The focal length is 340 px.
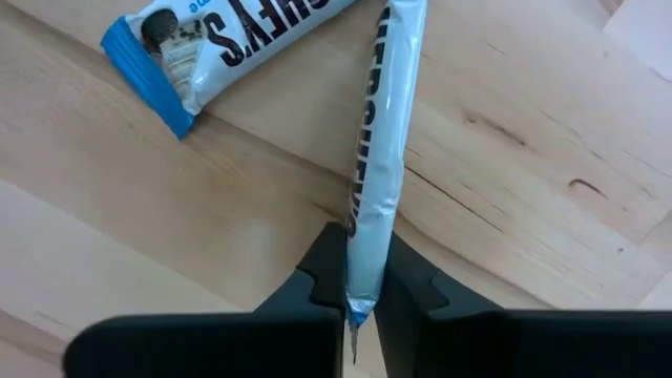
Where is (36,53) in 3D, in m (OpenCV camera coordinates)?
(-0.085, -0.038, 0.097)

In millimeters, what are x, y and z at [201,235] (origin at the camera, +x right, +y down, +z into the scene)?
(-43, 15, 110)

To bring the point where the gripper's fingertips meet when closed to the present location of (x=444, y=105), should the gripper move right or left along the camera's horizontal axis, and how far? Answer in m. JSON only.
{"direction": "right", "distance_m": 0.022}

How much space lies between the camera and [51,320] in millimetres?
116

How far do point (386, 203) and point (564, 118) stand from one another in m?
0.07

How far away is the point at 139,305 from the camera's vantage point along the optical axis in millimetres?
115

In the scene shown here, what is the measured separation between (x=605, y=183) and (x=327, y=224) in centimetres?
8.8

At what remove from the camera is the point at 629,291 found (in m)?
0.12

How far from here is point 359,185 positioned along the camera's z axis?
7.7 cm

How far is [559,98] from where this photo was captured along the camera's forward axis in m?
0.10

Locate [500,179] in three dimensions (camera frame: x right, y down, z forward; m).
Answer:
(0.051, -0.003, 0.106)

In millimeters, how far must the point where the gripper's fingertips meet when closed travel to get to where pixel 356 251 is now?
30

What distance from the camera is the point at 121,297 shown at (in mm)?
115

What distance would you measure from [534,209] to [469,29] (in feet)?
0.19

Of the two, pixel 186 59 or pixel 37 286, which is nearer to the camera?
pixel 186 59

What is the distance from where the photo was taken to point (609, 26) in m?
0.10

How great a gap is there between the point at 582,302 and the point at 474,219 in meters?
0.05

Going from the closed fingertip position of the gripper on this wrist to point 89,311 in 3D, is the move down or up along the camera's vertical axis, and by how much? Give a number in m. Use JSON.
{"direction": "down", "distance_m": 0.024}

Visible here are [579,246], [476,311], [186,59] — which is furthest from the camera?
[579,246]

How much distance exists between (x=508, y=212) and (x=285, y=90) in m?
0.08

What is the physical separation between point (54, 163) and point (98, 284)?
0.136ft

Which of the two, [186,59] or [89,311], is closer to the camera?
[186,59]

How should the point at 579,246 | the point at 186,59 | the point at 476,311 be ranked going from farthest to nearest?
the point at 579,246, the point at 186,59, the point at 476,311

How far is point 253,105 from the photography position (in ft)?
0.33

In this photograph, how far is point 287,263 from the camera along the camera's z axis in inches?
4.41

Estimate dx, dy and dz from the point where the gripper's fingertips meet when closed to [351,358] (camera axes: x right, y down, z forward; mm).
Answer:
(-5, 42, 11)
